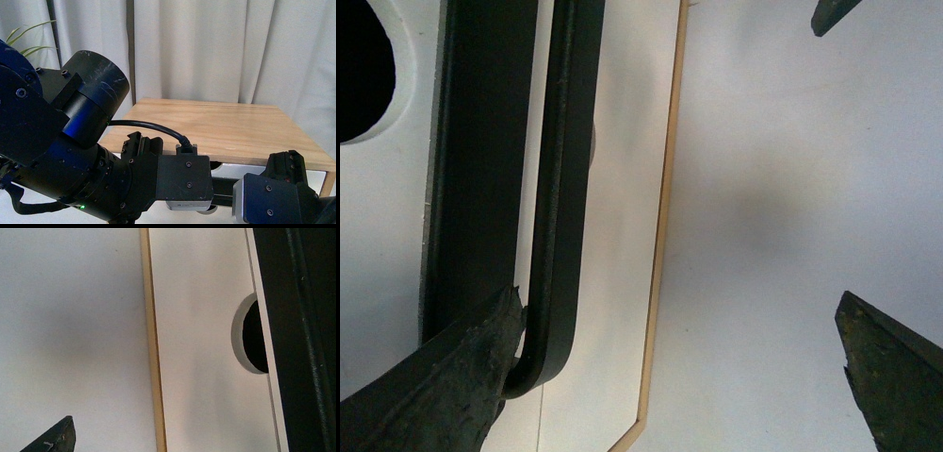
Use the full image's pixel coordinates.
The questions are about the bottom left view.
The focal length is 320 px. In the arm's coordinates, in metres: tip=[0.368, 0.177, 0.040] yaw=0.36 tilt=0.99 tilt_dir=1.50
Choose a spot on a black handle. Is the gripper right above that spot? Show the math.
Black handle: at (316, 359)
Spot straight below the gripper: (76, 445)
Error right in the picture ≈ 0.017 m
Error up in the picture ≈ 0.017 m
Picture right, in the arm's axes = (cos(yaw), sin(yaw)) = (cos(0.36), sin(0.36)) = (0.936, 0.352)
Picture up, in the arm's axes = (-sin(yaw), cos(yaw)) = (-0.352, 0.936)
Move = error right · picture right + error up · picture up = 0.017 · (0.936, 0.352) + 0.017 · (-0.352, 0.936) = (0.010, 0.022) m
Goal = tip + move = (0.368, 0.177) + (0.010, 0.022) = (0.378, 0.199) m
Distance to move = √(0.010² + 0.022²) = 0.024 m
Lined up (within 0.02 m)? 0.024 ≥ 0.02, so no
